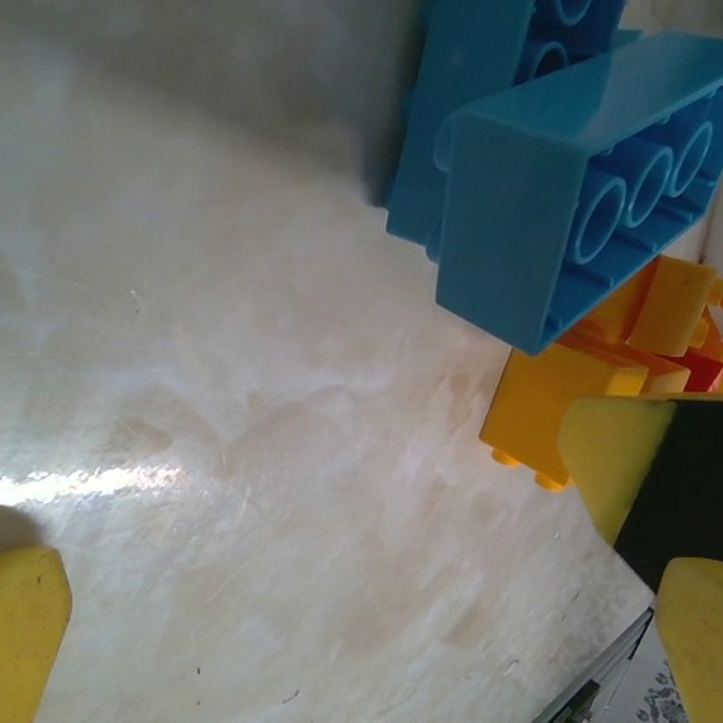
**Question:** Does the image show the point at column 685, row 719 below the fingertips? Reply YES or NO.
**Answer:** YES

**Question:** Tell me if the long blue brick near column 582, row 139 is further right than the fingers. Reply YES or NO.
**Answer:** YES

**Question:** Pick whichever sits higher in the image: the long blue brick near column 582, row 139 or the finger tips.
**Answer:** the long blue brick near column 582, row 139

